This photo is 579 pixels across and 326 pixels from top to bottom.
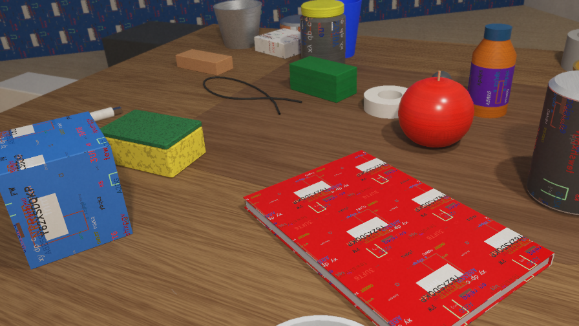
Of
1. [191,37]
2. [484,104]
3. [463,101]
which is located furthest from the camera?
[191,37]

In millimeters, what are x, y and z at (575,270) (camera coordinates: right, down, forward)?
(216, 81, 373)

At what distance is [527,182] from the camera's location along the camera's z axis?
46.4 centimetres

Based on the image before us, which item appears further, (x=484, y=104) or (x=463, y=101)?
(x=484, y=104)

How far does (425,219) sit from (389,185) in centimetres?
6.0

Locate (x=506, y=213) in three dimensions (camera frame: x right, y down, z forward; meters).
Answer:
(0.194, 0.045, 0.440)

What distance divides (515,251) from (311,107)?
0.357m

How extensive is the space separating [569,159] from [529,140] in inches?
6.17

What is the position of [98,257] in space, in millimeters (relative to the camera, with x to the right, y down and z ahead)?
(-160, 80, 414)

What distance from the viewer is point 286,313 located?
350mm

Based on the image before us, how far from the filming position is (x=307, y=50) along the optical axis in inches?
30.67

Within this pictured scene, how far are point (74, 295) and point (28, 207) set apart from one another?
3.03 inches

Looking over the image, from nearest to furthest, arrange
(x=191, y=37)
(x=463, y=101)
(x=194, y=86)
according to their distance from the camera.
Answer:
(x=463, y=101)
(x=194, y=86)
(x=191, y=37)

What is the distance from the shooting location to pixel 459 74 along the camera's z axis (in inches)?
29.76

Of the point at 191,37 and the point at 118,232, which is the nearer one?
the point at 118,232

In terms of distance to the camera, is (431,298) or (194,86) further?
(194,86)

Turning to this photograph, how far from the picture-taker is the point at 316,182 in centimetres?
47.8

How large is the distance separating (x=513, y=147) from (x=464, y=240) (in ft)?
0.670

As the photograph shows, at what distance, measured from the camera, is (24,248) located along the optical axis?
0.394 meters

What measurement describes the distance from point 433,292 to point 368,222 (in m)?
0.091

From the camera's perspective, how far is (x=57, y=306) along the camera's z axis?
1.204ft

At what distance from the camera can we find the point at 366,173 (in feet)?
1.600

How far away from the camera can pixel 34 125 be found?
1.437ft
